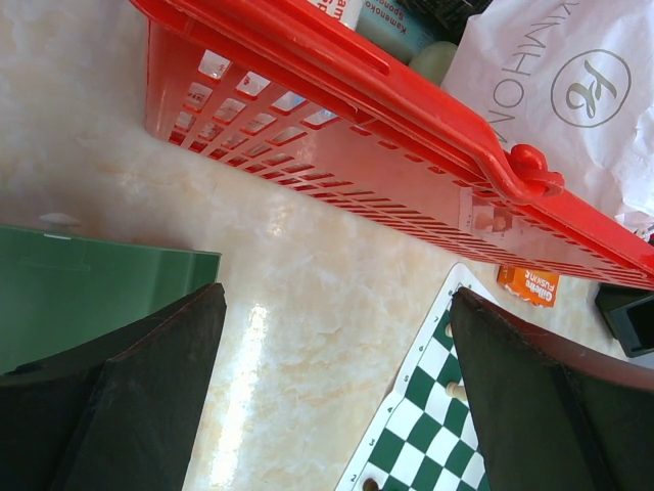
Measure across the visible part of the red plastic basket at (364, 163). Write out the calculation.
Real span: about 19.4 cm
Edges: (149, 37), (594, 208)
Span in the image = sqrt((594 - 149)^2 + (208 - 37)^2) = 477 px
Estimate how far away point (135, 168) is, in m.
0.29
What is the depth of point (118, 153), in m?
0.28
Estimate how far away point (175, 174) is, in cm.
30.6
